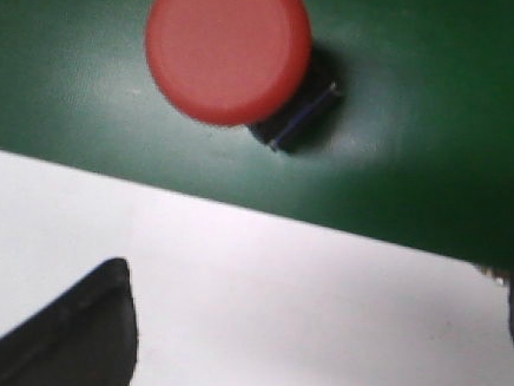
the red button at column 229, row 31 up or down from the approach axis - Up
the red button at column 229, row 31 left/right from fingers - Left: 2 cm
